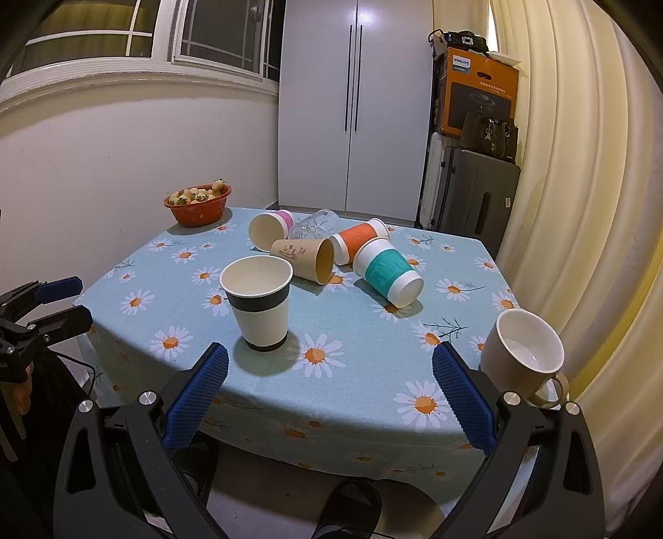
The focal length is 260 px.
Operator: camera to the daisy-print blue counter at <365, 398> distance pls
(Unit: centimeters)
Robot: 23.3 cm.
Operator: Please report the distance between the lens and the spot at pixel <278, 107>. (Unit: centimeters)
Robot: 149.2 cm.
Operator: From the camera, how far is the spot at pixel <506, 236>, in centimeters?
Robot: 105.3 cm.
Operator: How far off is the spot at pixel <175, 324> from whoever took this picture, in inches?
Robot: 11.8 in.
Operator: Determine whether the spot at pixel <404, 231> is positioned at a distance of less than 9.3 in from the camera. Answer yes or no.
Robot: No.
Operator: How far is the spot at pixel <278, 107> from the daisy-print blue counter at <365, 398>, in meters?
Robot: 1.861 m.
